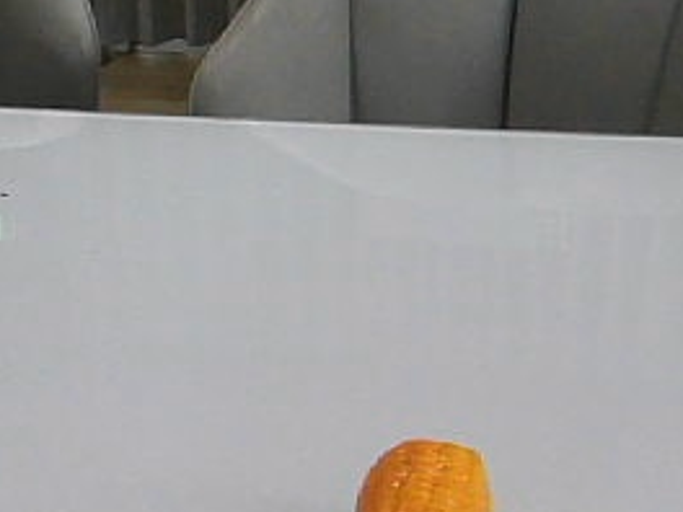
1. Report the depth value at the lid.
I don't see the lid anywhere in the frame.
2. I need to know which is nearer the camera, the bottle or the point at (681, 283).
I can't answer that: there isn't a bottle in the photo.
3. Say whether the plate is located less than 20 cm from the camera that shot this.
I can't answer that: there isn't a plate in the photo.
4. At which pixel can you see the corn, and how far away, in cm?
(425, 492), 39.5 cm
